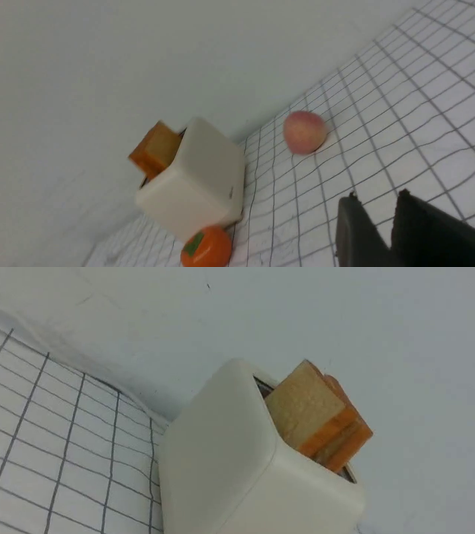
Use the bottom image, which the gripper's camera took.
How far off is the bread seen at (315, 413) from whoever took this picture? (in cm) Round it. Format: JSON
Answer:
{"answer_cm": 53}
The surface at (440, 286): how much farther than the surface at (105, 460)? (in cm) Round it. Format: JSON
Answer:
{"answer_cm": 17}
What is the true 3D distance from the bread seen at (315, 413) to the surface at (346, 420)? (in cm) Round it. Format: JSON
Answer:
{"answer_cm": 3}
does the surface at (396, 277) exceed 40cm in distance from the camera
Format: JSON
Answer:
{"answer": true}
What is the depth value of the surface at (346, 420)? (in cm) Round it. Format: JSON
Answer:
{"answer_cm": 51}
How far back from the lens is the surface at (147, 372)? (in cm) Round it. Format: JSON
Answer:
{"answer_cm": 81}
